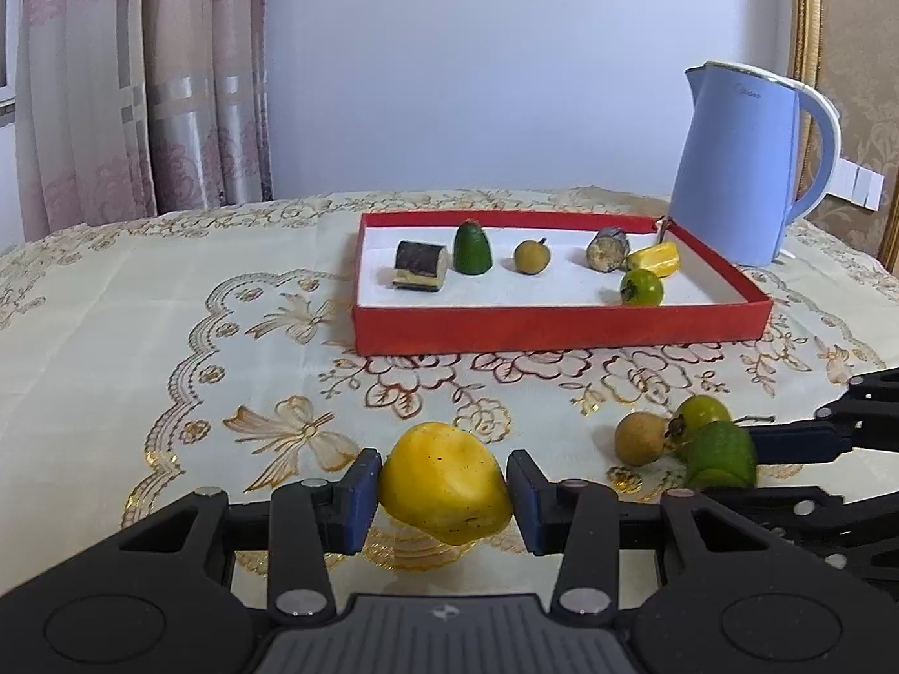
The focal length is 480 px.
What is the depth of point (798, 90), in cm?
38.2
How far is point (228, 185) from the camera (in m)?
0.97
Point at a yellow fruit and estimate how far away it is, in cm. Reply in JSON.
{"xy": [442, 484], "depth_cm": 13.1}
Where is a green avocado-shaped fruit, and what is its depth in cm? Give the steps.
Pixel: (471, 254)
Endpoints: (472, 221), (472, 274)
Size in pixels = 274 - 221 = 53 px
True size ≈ 4.4 cm
Depth = focal length · true size / size in pixels = 480 · 4.4 / 53 = 39.8 cm
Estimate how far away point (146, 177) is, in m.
0.71
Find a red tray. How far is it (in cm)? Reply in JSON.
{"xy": [392, 321], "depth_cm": 27.9}
